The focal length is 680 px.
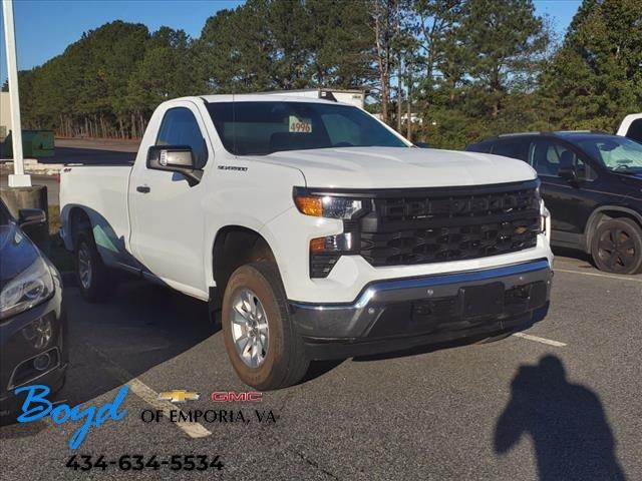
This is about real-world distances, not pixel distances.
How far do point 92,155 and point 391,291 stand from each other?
4301cm

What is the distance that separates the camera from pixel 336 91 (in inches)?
800

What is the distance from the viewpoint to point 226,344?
4.60m

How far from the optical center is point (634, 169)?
8383 millimetres

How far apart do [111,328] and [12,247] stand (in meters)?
2.33

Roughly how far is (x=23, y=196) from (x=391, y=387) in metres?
6.64

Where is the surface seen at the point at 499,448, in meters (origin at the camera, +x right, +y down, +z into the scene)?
(0.93, 1.09, 3.55)

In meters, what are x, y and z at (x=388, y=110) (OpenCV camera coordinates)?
(4.79, -9.18, 47.97)

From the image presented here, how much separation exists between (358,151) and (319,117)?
0.94m

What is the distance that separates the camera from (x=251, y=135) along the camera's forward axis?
16.6 feet

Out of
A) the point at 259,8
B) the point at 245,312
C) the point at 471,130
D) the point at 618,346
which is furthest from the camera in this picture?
the point at 259,8

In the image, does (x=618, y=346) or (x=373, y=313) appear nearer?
(x=373, y=313)

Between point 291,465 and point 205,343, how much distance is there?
2262mm

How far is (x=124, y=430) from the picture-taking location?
387 centimetres

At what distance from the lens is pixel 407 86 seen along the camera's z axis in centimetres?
4359

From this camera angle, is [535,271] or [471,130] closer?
[535,271]

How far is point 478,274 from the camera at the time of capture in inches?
158

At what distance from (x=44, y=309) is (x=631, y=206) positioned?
6792 millimetres

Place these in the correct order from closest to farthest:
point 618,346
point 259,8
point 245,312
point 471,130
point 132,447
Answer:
point 132,447 < point 245,312 < point 618,346 < point 471,130 < point 259,8

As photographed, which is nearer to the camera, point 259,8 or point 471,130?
point 471,130

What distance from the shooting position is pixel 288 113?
5418 mm

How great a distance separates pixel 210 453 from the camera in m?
3.57

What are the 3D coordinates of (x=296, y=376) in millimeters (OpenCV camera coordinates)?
(-151, 834, 4164)
